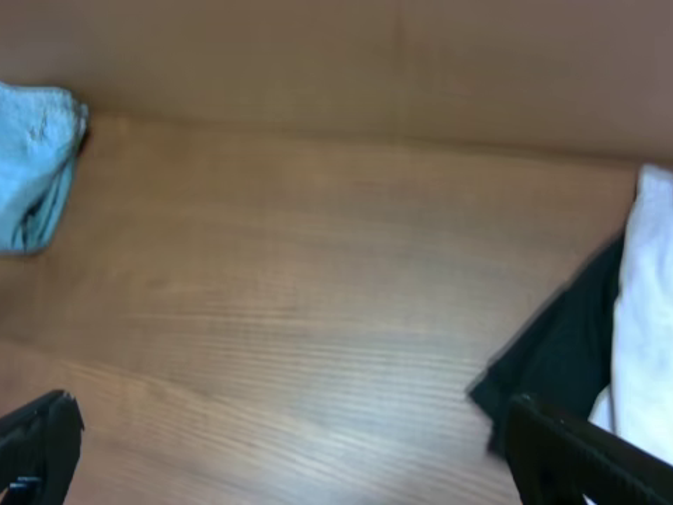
Operator: Estimate how far the black garment at (x=553, y=365) sits to the left or right of the gripper tips. Answer in centimetres. Reply in plain English.
Robot: About 25.7 cm to the right, I think.
Operator: remaining TCP advance to the black garment at (x=553, y=365)? Answer in centimetres. Reply in plain English.
Robot: I'd say 29.0 cm.
